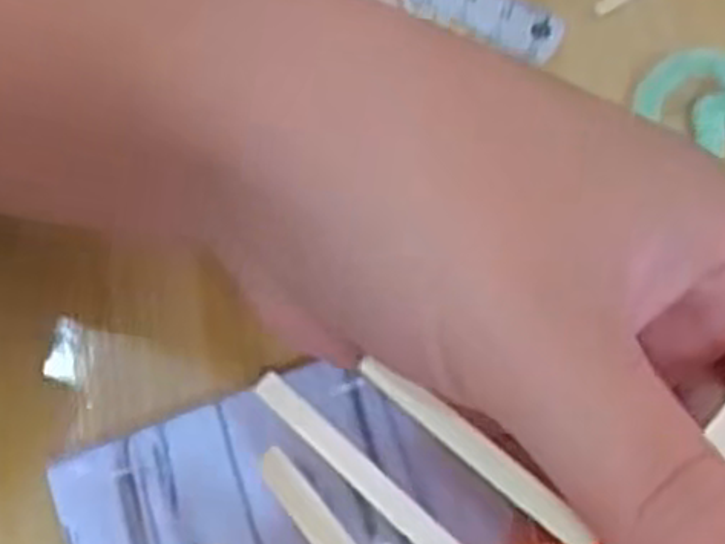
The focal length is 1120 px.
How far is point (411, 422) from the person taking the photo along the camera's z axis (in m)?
0.176

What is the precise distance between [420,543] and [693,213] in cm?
6.5

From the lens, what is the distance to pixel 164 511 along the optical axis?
0.756 ft

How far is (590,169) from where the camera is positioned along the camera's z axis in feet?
0.542

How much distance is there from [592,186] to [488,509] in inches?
2.05

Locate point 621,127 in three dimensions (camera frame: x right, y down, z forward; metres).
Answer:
(0.040, -0.022, 0.169)

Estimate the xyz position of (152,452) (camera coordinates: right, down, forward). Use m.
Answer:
(-0.043, 0.037, 0.234)

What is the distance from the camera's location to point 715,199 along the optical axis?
0.167 m

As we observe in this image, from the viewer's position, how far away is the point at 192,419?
23.7cm

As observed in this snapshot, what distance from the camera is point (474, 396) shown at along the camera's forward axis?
0.158 m

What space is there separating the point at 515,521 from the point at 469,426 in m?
0.016

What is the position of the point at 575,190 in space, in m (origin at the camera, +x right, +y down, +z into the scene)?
(0.032, -0.012, 0.164)

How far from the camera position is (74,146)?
0.610ft

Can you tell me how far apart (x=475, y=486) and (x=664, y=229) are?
0.049 m

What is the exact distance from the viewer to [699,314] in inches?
6.90

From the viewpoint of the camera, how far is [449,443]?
0.173 m
